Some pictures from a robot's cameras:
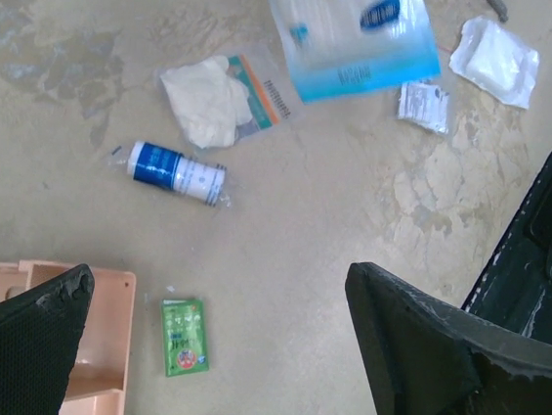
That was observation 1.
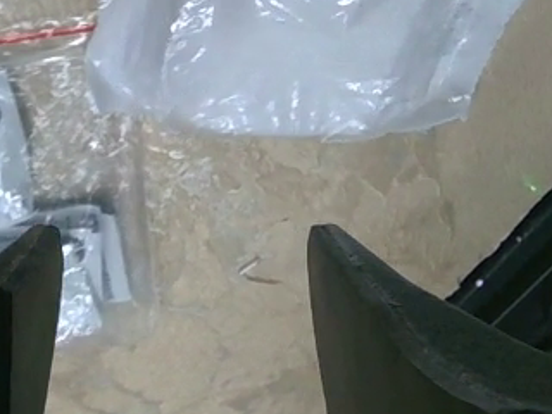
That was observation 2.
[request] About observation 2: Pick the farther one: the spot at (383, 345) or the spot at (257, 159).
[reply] the spot at (257, 159)
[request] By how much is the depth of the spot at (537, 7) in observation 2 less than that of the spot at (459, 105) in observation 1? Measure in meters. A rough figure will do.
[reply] 0.28 meters
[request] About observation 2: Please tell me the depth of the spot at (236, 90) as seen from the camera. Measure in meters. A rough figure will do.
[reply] 0.19 meters
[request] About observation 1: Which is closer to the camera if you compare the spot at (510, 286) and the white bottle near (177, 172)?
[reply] the white bottle near (177, 172)
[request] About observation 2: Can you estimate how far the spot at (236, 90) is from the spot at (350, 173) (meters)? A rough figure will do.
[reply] 0.07 meters
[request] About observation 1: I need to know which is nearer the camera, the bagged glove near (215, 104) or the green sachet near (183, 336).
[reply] the green sachet
